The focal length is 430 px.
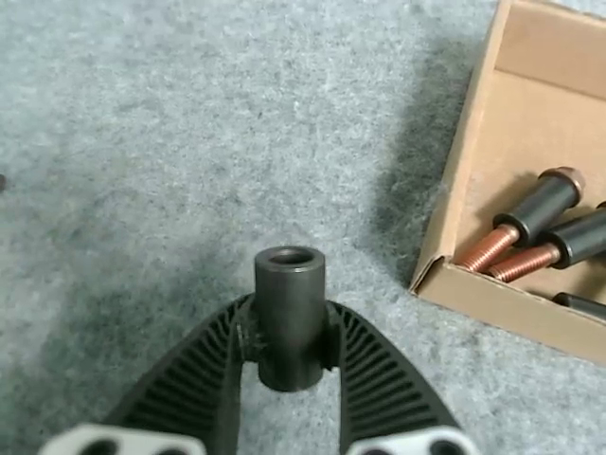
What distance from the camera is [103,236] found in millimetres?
176

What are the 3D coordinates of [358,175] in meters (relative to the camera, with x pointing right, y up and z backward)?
(0.021, 0.024, -0.198)

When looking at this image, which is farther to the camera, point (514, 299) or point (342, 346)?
point (514, 299)

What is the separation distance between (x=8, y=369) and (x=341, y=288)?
0.123 m

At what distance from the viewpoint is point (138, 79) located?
8.60 inches

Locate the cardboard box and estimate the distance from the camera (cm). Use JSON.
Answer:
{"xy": [544, 48], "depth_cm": 21.5}

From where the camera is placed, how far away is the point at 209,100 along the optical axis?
0.215m

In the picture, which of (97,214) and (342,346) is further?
(97,214)

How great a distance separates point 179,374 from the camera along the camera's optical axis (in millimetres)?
90

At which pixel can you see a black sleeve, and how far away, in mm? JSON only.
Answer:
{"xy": [289, 302], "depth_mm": 107}

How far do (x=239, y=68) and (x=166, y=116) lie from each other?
0.048 meters

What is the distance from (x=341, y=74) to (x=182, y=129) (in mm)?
89

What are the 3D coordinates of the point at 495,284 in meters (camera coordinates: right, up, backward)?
(0.060, -0.019, -0.141)

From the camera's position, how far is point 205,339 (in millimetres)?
102

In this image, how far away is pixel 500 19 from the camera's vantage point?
7.82 inches

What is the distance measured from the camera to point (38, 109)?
20.6cm

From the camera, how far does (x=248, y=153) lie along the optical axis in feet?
0.657

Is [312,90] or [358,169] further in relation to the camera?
[312,90]

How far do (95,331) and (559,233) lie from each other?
7.17 inches
